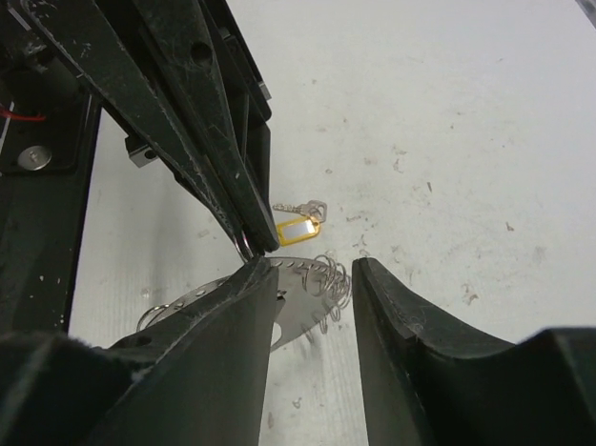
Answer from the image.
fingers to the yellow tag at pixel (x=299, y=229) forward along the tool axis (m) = 0.167
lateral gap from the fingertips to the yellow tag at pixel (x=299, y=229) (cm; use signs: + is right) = -1.7
